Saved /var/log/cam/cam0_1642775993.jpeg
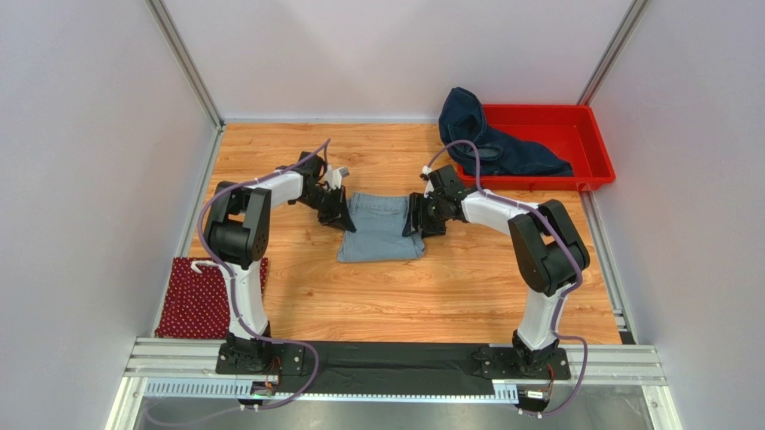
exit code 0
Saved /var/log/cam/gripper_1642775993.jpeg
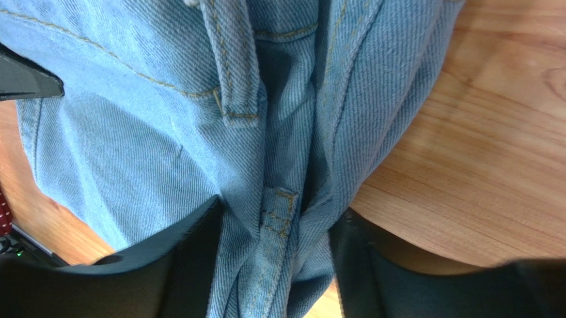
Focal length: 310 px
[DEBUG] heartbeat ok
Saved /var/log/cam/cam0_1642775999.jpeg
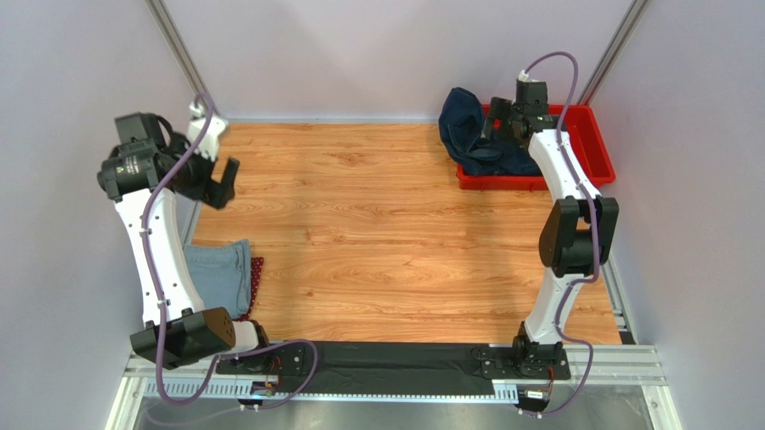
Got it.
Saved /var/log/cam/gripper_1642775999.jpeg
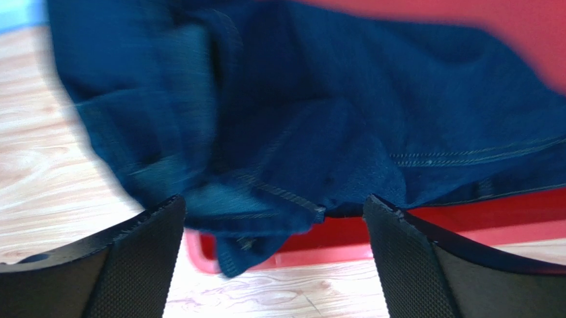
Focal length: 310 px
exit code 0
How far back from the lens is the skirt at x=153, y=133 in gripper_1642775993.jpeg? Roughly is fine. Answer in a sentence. The estimated depth of the skirt at x=153, y=133 in gripper_1642775993.jpeg from the camera is 6 inches.
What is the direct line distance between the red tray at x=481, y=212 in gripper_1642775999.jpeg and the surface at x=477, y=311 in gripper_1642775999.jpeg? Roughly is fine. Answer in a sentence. A string stretched from the red tray at x=481, y=212 in gripper_1642775999.jpeg to the surface at x=477, y=311 in gripper_1642775999.jpeg would measure 9 inches.
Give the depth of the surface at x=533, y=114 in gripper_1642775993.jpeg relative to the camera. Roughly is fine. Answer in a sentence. The camera sees the surface at x=533, y=114 in gripper_1642775993.jpeg at a depth of 4 inches.
